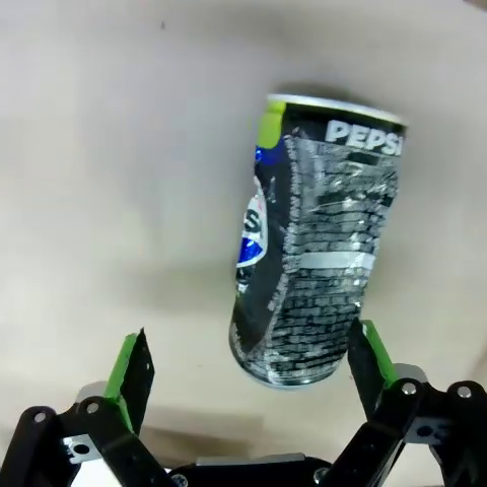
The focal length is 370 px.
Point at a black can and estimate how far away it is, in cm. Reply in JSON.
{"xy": [329, 154], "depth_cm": 10.9}
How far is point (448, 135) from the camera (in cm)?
14.3
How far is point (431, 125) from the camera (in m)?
0.142
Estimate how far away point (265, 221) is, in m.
0.130
